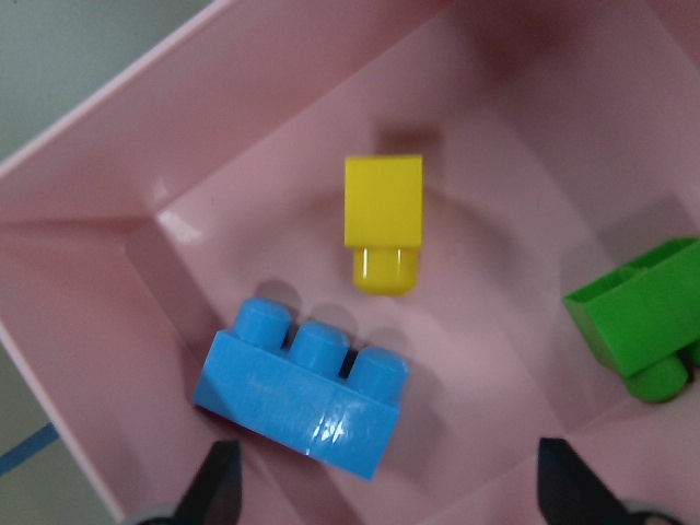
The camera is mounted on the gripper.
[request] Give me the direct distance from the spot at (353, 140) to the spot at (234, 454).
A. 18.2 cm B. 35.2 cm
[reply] A
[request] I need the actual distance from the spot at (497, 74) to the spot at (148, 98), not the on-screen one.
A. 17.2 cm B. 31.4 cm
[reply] A
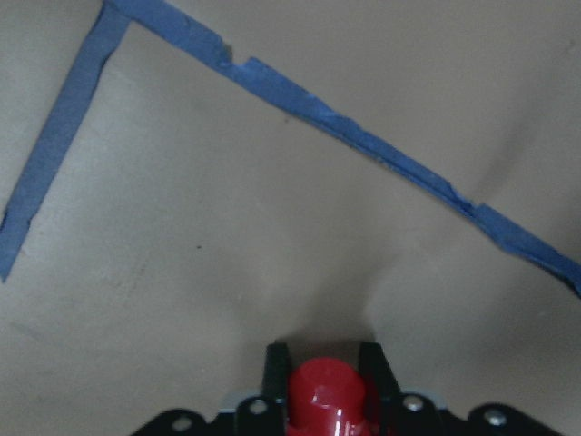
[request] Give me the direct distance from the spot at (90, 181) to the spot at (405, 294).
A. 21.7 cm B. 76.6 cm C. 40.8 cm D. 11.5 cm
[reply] D
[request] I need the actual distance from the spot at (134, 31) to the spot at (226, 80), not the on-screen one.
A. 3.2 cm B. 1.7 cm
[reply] A
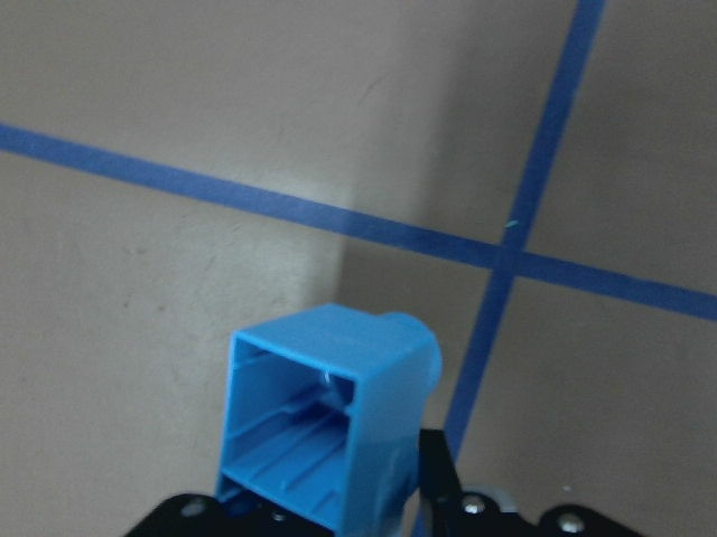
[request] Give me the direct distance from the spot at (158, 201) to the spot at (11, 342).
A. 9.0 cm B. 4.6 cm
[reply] A
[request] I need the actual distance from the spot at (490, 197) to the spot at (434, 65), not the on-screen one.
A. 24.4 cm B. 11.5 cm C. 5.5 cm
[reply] C
